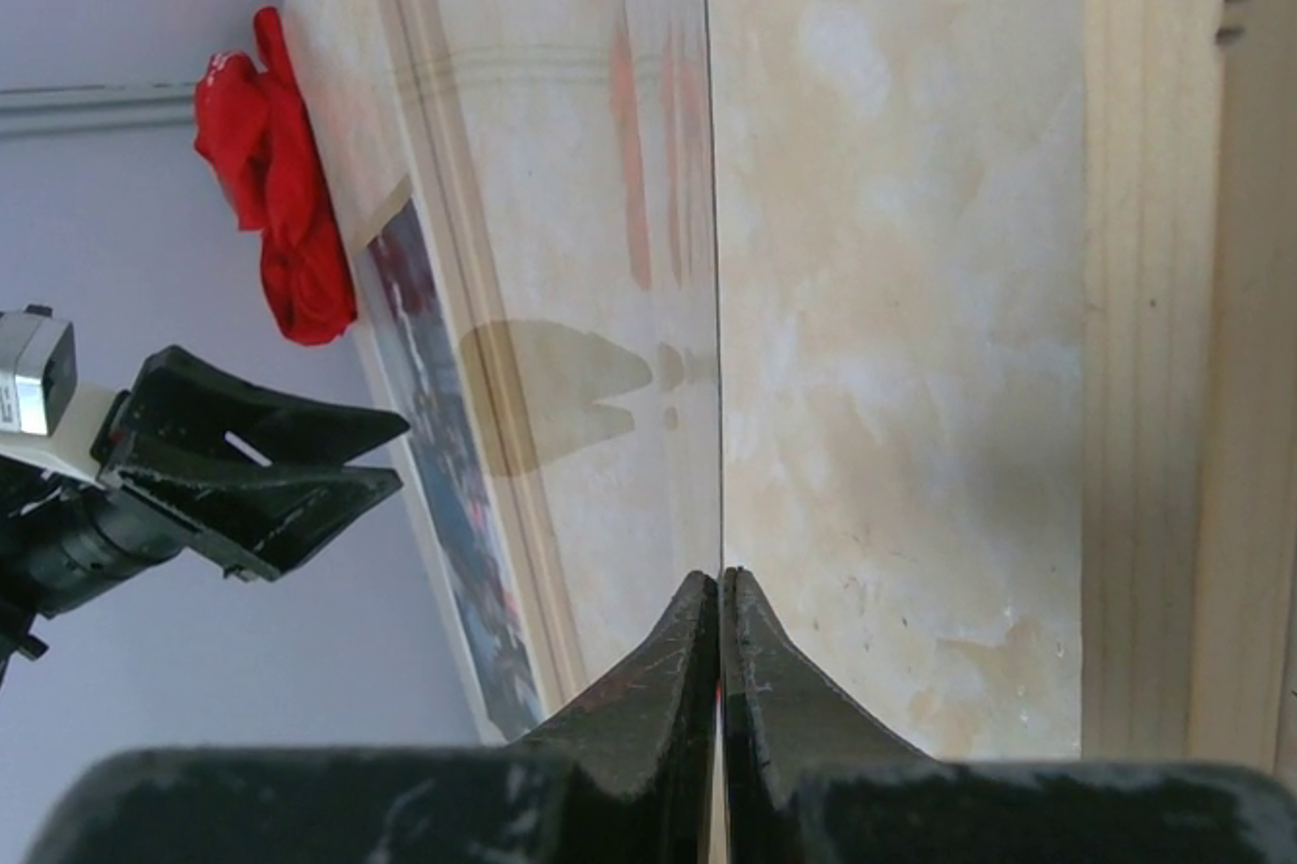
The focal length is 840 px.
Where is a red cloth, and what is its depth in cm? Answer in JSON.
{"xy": [255, 136], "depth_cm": 67.9}
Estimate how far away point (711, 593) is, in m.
0.130
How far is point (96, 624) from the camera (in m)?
0.775
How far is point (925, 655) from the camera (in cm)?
17.0
